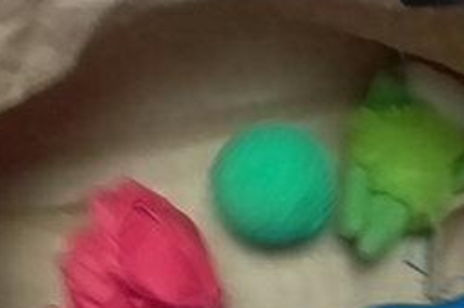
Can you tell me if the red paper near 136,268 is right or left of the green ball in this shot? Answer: Left.
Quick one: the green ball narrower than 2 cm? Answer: Nope.
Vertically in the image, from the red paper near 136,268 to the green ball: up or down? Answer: Up.
